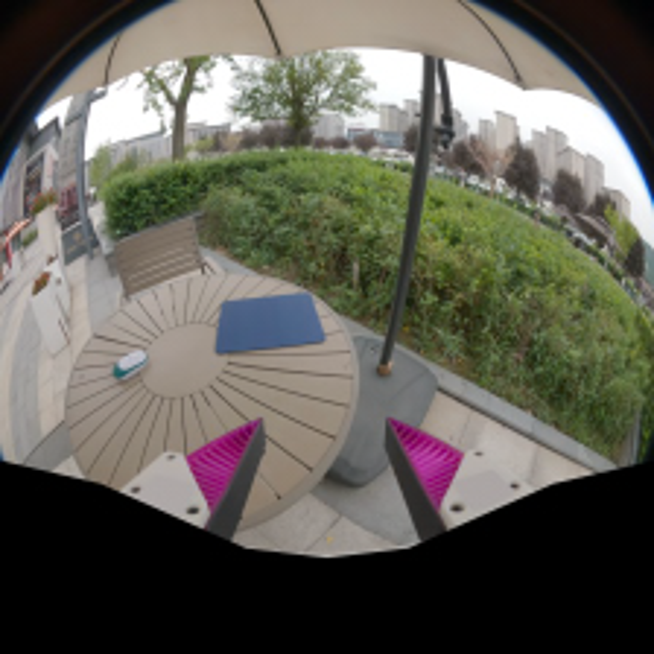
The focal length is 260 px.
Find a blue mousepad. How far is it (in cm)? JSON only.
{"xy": [270, 322], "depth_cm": 61.5}
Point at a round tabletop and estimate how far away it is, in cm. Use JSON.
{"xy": [176, 410], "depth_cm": 40.4}
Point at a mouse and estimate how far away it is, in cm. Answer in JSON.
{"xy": [129, 363], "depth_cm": 44.0}
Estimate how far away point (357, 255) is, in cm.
178.0
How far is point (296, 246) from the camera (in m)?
2.134
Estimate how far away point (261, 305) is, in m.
0.667
